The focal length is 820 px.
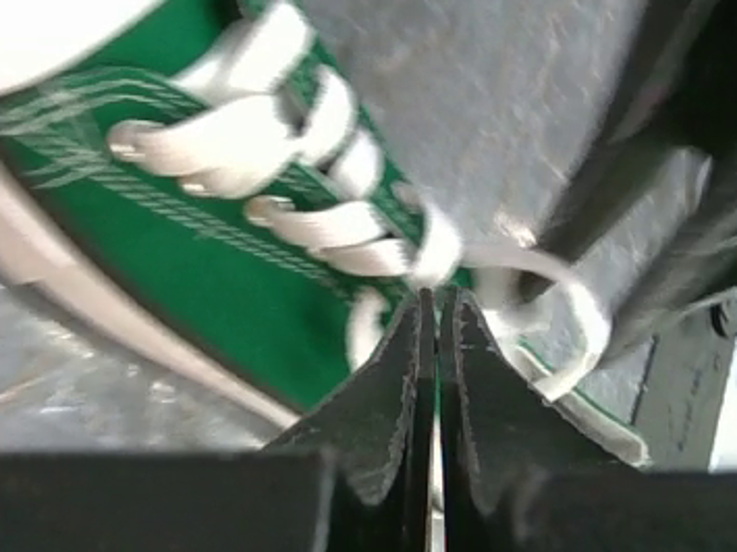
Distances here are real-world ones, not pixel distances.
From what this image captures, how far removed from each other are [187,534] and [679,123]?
19.8 cm

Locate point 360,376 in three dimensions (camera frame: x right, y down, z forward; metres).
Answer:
(-0.001, 0.012, 0.104)

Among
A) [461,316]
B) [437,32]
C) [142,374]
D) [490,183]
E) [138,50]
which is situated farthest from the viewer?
[490,183]

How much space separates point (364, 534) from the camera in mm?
46

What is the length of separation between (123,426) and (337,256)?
7.1 cm

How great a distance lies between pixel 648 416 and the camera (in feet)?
1.470

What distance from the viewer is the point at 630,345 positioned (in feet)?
0.631

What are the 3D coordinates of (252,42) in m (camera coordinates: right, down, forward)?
(-0.024, -0.049, 0.170)

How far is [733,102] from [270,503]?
196mm

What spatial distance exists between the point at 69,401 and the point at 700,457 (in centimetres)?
42.2

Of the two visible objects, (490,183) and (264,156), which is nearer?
(264,156)

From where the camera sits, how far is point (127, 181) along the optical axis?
0.556 feet

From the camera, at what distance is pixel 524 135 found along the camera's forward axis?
1.136ft

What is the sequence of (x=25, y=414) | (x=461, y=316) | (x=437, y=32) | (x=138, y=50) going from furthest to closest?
(x=437, y=32)
(x=25, y=414)
(x=138, y=50)
(x=461, y=316)

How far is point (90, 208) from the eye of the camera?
6.64 inches

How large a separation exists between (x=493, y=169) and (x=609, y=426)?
0.118 meters

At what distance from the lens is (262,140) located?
0.555ft

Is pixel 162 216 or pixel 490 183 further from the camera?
pixel 490 183

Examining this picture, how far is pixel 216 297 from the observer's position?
192mm

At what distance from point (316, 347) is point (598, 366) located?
70 mm

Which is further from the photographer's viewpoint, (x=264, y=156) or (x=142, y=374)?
(x=142, y=374)

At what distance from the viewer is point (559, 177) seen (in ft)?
1.213

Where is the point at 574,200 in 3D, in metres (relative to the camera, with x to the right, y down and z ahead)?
(0.051, -0.019, 0.196)
